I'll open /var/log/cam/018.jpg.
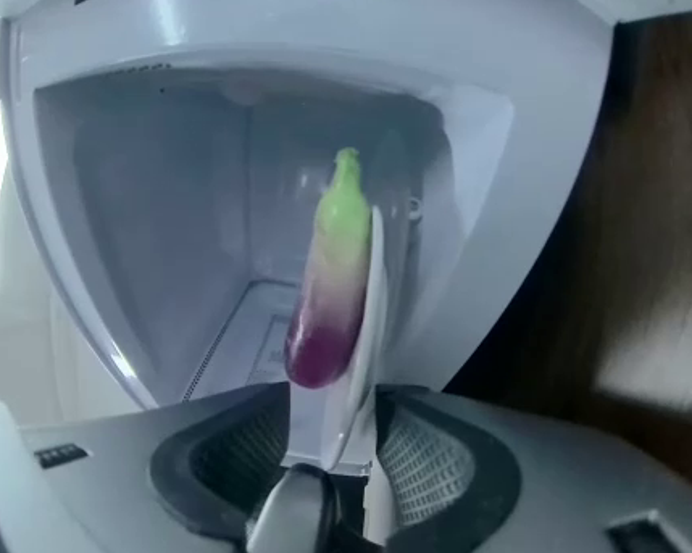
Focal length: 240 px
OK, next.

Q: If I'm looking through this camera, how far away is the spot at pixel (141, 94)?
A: Looks like 9.1 cm.
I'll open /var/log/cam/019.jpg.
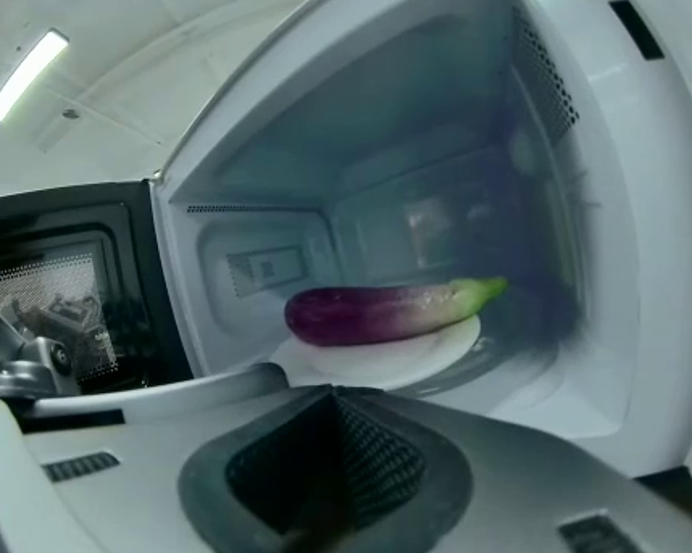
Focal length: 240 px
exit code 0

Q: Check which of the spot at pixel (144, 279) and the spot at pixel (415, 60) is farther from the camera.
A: Probably the spot at pixel (144, 279).
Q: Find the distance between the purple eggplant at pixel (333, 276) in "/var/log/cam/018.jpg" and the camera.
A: Estimated at 9.8 cm.
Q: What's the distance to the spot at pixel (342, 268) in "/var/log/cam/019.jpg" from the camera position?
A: The camera is 40.8 cm from the spot at pixel (342, 268) in "/var/log/cam/019.jpg".
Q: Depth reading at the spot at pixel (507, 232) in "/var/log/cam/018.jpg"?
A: It's about 7.6 cm away.
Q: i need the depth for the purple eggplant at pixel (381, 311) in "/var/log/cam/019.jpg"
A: Looks like 15.6 cm.
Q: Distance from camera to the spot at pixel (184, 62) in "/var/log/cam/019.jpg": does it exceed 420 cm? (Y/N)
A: N.
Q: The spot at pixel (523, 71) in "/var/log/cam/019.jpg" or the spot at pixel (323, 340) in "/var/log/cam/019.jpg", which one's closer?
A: The spot at pixel (523, 71) in "/var/log/cam/019.jpg", by the look of it.
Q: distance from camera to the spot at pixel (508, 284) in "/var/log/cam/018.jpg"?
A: The spot at pixel (508, 284) in "/var/log/cam/018.jpg" sits about 8.7 cm away.
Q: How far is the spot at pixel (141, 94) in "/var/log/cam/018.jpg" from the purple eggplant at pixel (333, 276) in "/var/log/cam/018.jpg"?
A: Approximately 15.3 cm.
